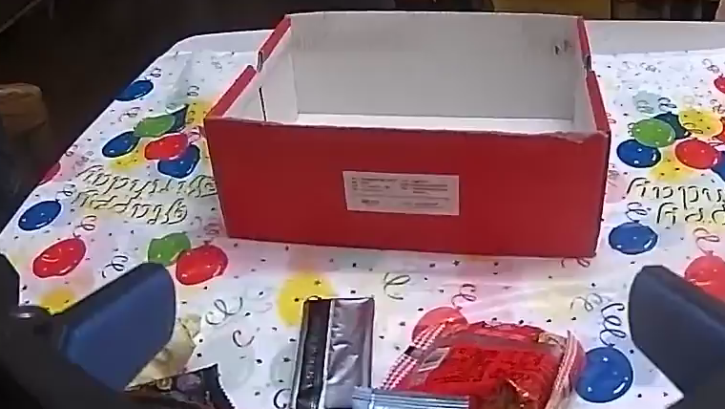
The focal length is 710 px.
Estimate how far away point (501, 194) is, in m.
0.48
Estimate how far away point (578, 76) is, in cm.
62.2
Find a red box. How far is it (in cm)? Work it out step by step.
Location: (412, 132)
Endpoints: (204, 125), (609, 137)
Apparent span = sqrt((609 - 204)**2 + (137 - 125)**2) = 405 px
Actual span ~ 27.9 cm
Depth = focal length * actual span / apparent span = 710 * 27.9 / 405 = 48.9 cm
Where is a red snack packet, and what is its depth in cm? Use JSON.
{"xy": [513, 374], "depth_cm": 35.2}
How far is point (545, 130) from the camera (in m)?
0.67
